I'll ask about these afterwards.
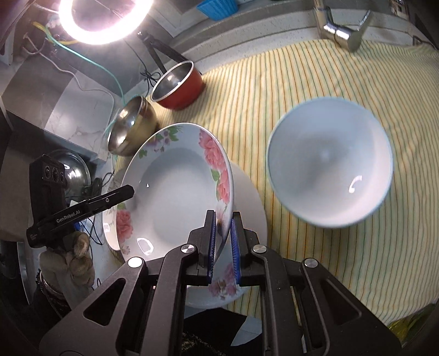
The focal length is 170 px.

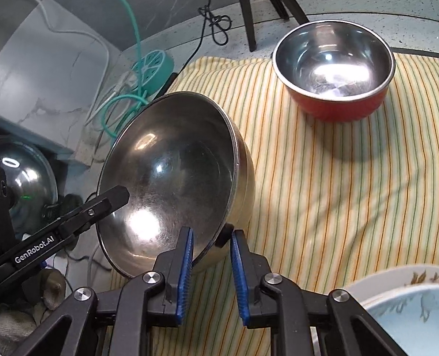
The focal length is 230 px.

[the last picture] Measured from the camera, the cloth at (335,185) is 16.9cm away.
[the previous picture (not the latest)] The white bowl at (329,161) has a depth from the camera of 14.6cm.
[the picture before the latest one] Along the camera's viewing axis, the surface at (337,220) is 9.3cm out.
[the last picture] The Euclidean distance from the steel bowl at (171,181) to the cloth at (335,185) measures 13.9cm.
